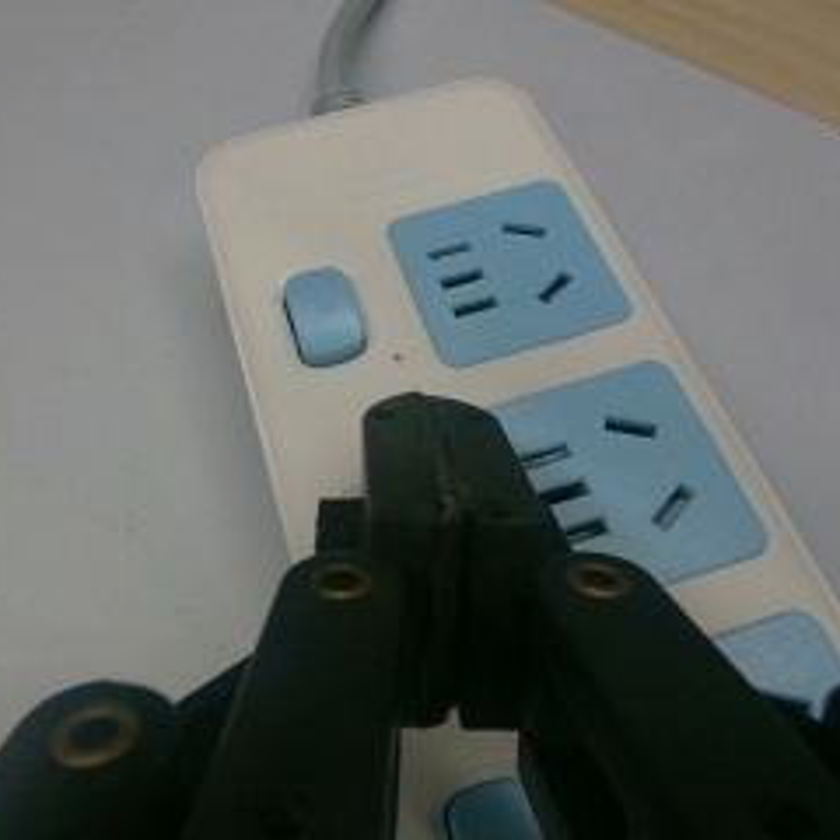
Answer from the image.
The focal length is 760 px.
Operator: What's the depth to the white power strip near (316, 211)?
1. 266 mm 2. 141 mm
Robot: 2
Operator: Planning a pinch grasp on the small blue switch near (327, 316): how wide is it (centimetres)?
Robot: 1.2 cm
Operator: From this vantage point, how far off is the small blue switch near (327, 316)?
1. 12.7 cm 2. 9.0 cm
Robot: 1
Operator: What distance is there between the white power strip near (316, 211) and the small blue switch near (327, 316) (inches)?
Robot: 1.0 in
